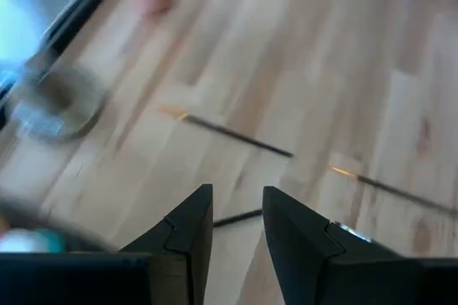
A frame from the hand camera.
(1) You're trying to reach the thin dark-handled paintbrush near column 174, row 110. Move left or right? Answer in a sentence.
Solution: To line up with the thin dark-handled paintbrush near column 174, row 110, the gripper must shift left.
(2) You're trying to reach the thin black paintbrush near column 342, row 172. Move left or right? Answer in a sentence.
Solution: To line up with the thin black paintbrush near column 342, row 172, the gripper must shift right.
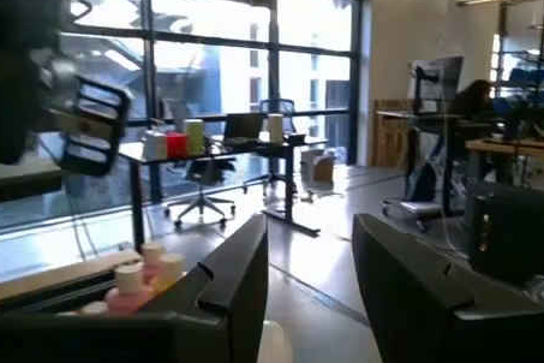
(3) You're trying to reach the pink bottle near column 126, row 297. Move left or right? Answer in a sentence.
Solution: To line up with the pink bottle near column 126, row 297, the gripper must shift left.
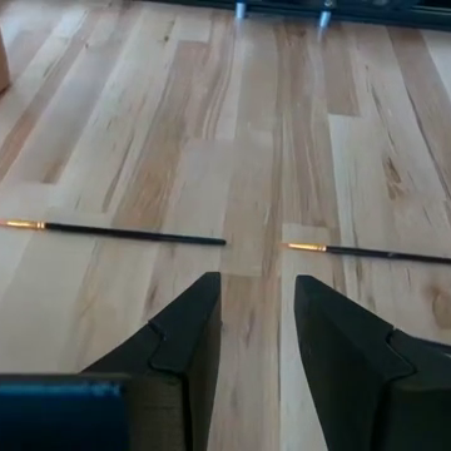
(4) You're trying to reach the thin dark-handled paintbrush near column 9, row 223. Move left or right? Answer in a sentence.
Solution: To line up with the thin dark-handled paintbrush near column 9, row 223, the gripper must shift left.
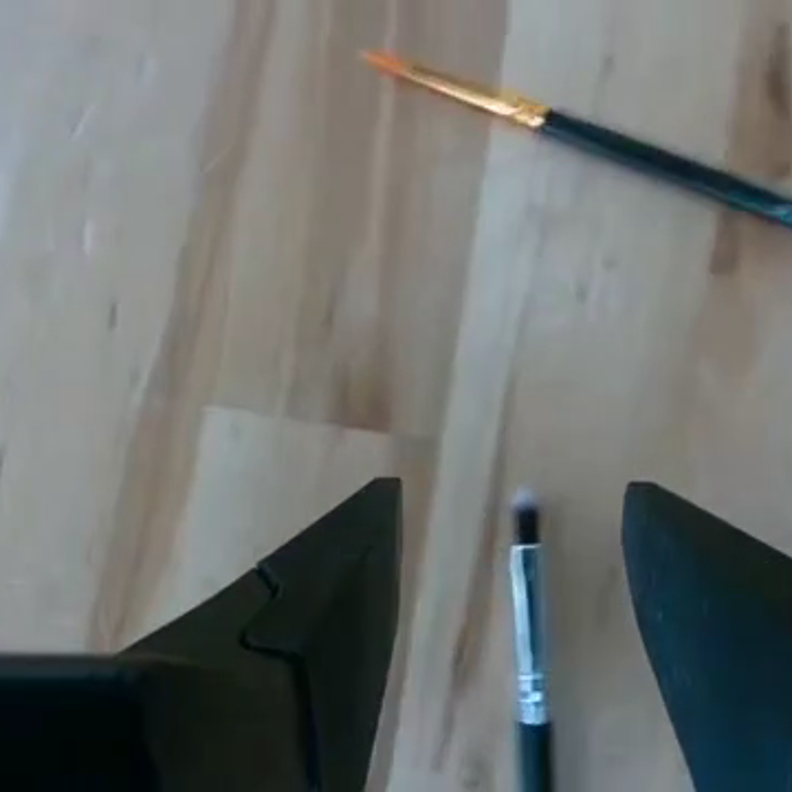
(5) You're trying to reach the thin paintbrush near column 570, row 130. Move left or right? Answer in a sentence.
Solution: To line up with the thin paintbrush near column 570, row 130, the gripper must shift right.
